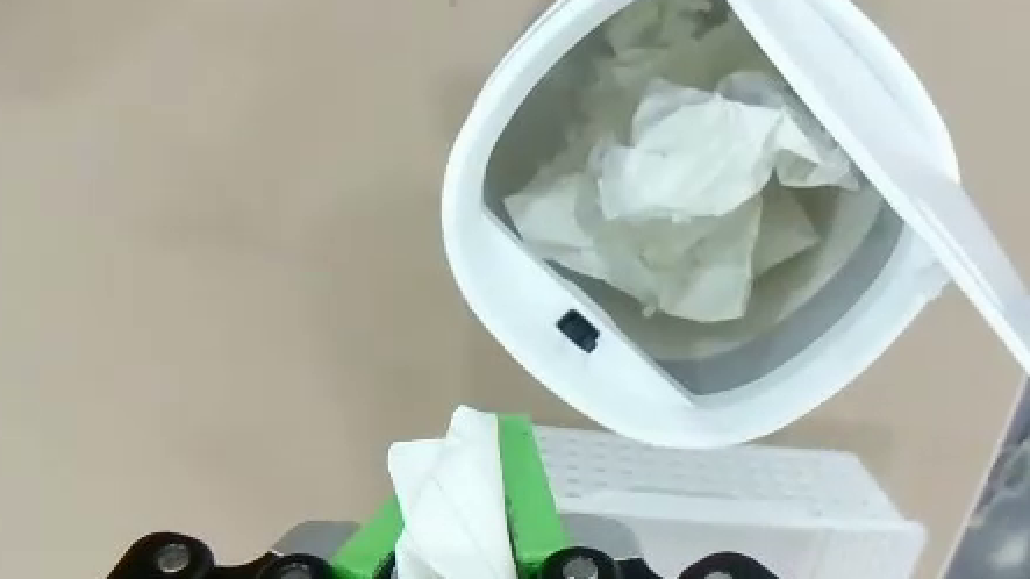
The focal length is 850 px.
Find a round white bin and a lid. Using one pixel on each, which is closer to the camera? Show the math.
Round white bin: at (661, 380), depth: about 24.2 cm
Lid: at (852, 124), depth: about 11.3 cm
Depths: 11.3 < 24.2
Closer: lid
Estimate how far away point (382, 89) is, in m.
0.340
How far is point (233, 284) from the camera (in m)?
0.373
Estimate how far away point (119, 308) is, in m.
0.379
